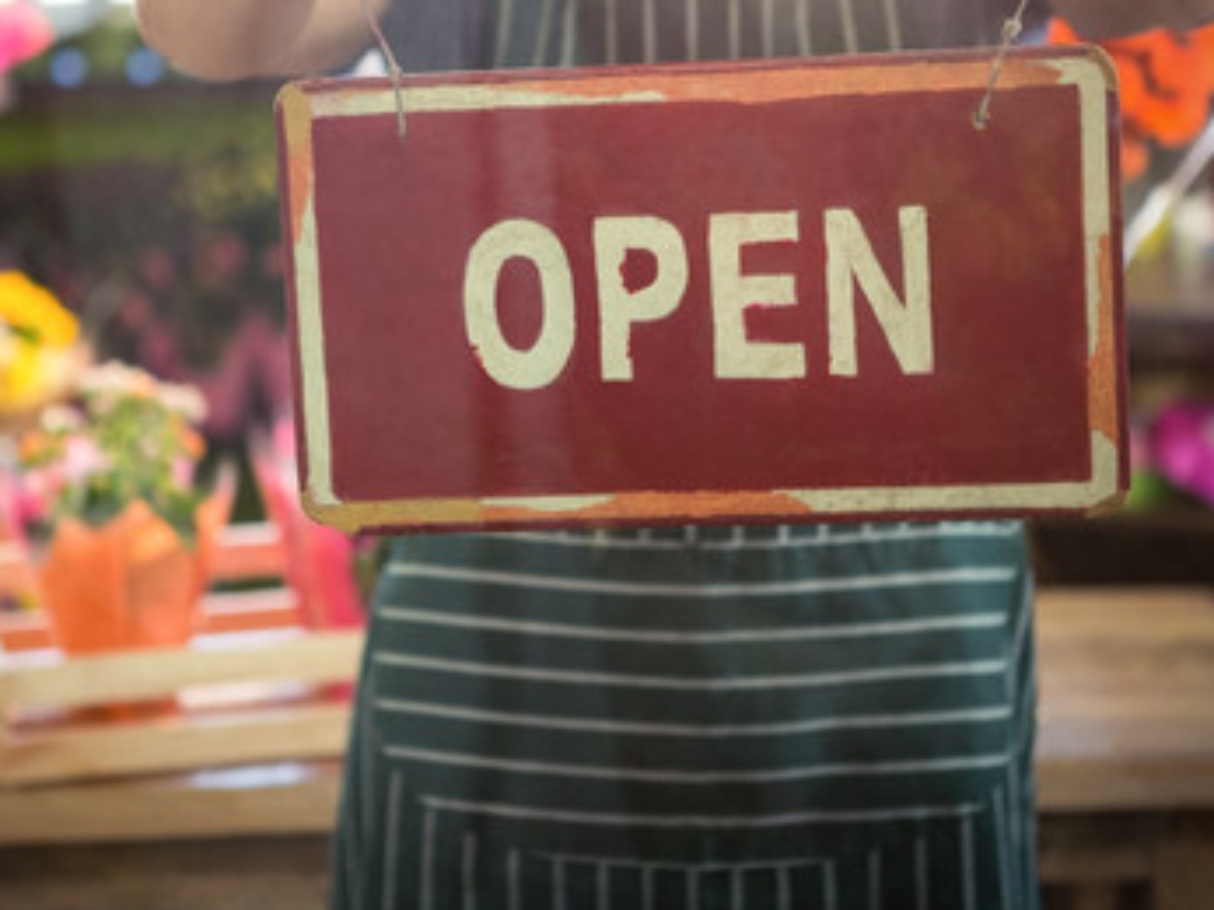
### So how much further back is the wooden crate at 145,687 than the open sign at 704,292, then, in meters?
0.92

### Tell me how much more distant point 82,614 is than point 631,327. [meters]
0.94

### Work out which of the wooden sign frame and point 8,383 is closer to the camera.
wooden sign frame

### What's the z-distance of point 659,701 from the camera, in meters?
1.68

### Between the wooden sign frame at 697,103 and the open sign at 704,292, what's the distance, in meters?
0.08

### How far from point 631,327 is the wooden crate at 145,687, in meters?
0.99

